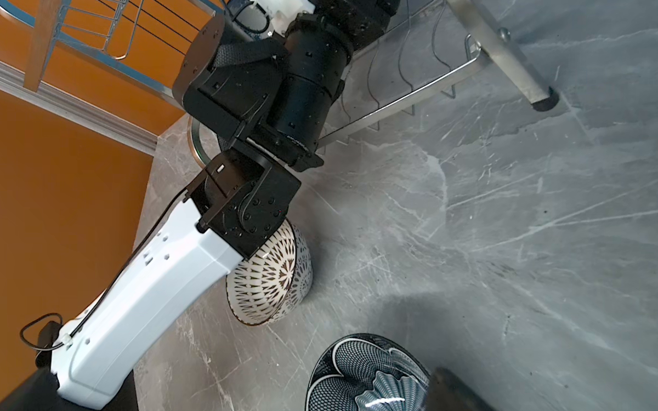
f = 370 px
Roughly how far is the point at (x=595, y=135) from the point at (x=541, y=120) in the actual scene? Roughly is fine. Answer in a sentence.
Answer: It comes to 4 cm.
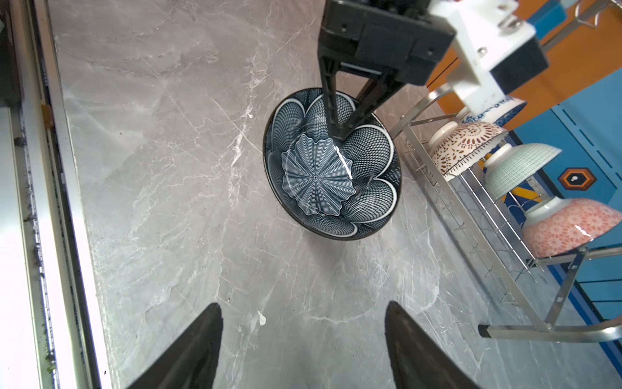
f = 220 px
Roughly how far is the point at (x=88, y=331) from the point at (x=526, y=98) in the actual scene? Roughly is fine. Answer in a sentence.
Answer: It comes to 75 cm.
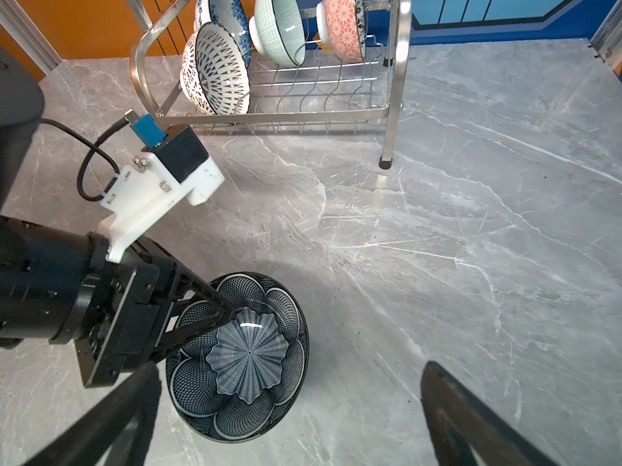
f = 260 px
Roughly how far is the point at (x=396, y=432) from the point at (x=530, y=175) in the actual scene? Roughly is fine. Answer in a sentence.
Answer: It comes to 31 cm.
